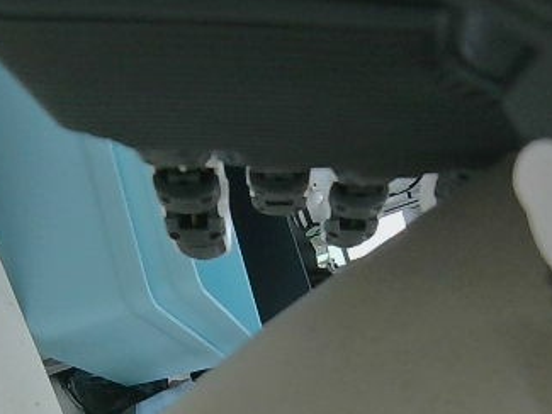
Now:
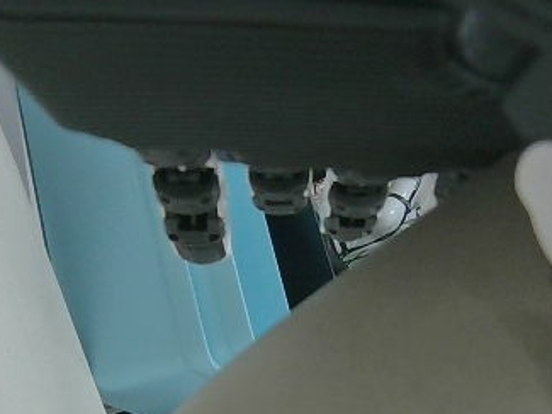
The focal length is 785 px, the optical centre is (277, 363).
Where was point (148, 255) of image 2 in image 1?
[83, 192]
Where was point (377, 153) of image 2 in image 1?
on the gripper
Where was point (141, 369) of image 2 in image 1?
[79, 315]
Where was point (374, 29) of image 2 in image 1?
on the gripper
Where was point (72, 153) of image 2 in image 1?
out of view
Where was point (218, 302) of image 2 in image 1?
[160, 242]
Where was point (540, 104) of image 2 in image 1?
on the gripper
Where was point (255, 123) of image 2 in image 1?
on the gripper
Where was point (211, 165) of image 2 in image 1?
on the gripper
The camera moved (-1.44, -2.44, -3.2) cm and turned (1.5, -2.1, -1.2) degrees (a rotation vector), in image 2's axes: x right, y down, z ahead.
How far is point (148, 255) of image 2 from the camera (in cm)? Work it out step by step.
In image 1: (83, 192)
Lens distortion: small
Without the rotation = (83, 192) rotated by (-1.5, 2.1, 1.2) degrees = (118, 211)
Disparity in y = 211 - 255 = -44 px
Pixels from centre = 211 - 363 = -152 px
Depth = (focal length * move down - pixels from centre * move ahead) / disparity = (785 * (-2.44) - (-152) * (-3.2)) / (-44) = (-1915.4 - 486.4) / (-44) = -2401.8 / (-44) = 54.6 cm
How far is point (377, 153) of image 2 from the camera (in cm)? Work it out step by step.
In image 1: it moves with the camera, so can't triangulate
Estimated depth: about 9.5 cm
